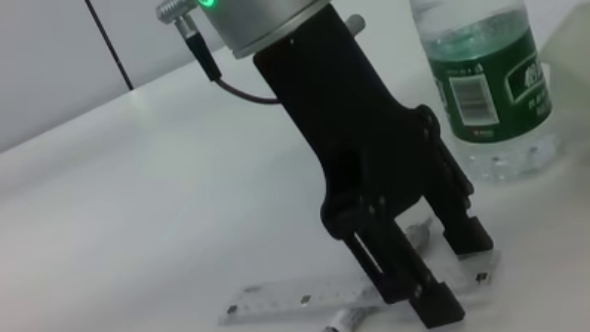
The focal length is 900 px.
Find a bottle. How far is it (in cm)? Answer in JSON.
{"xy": [469, 11], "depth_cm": 47.1}
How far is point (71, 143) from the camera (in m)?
0.81
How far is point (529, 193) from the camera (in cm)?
49.5
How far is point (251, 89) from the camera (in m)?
0.77
